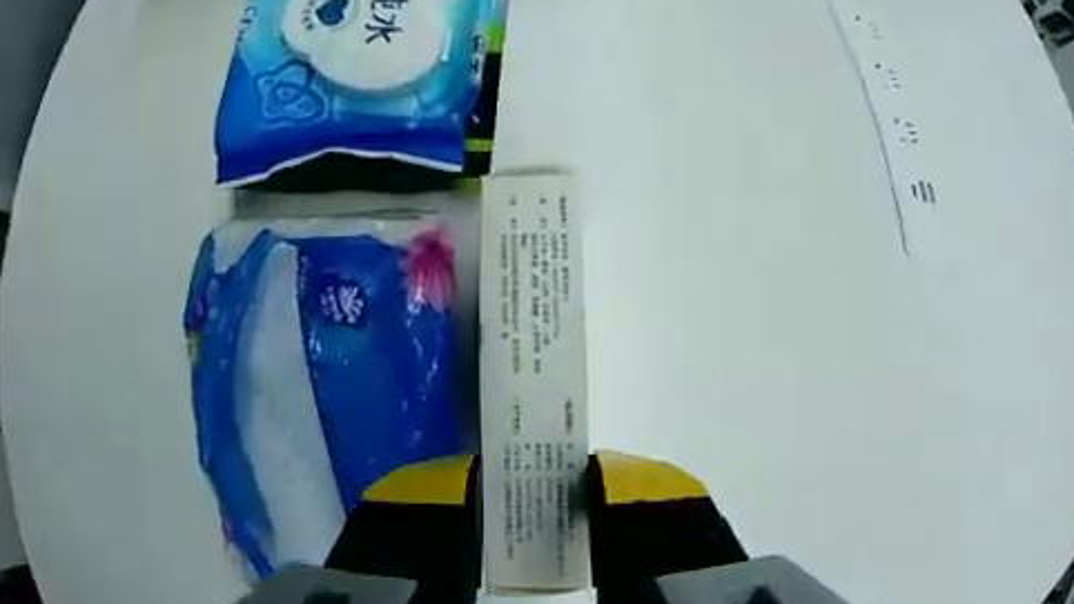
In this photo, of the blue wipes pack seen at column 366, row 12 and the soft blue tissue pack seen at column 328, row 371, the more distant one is the blue wipes pack.
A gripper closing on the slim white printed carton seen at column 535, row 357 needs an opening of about 28 mm.
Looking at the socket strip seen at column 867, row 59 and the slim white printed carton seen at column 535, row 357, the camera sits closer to the slim white printed carton.
